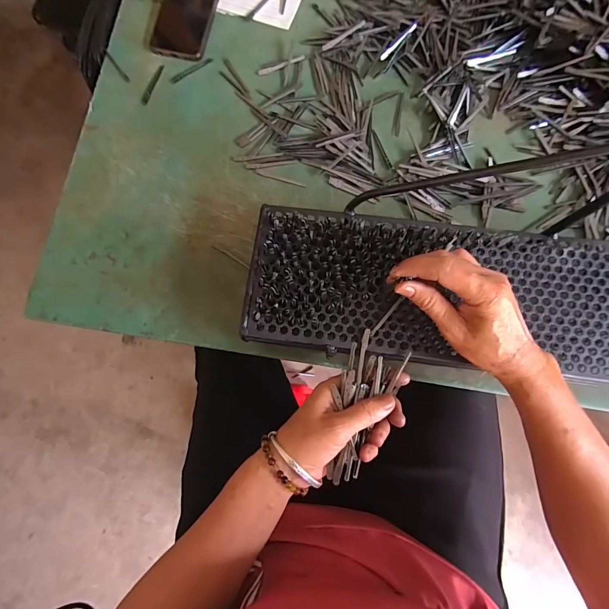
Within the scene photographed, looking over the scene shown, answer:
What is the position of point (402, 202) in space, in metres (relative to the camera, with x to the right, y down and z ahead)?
(0.123, -0.128, 0.435)

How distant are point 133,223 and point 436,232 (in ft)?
1.20

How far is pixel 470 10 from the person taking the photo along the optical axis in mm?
473

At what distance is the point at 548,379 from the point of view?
27.1cm

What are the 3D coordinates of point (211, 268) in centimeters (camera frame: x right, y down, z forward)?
(-11.3, -4.4, 42.0)

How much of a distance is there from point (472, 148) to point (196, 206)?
14.29 inches

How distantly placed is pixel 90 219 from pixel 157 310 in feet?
0.51

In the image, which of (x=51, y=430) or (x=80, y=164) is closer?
(x=80, y=164)

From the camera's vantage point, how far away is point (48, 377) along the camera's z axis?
1022mm

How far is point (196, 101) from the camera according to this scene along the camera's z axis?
0.48 m

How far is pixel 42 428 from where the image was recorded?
3.266 ft

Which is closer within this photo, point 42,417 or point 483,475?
point 483,475

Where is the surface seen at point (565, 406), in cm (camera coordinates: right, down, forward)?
(20.3, 8.0, 27.0)

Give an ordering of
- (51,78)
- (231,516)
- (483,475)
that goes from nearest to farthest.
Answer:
(231,516) < (483,475) < (51,78)

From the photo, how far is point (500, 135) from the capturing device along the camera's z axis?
0.45m

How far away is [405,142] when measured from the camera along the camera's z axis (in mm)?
454

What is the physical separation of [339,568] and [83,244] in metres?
0.45

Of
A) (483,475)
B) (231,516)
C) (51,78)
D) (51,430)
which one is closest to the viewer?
(231,516)

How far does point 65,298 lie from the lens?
1.385 feet

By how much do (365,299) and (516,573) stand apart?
0.95 meters

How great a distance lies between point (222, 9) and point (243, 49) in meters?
0.07

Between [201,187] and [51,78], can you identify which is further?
[51,78]

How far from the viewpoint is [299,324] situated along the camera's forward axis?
1.120 ft
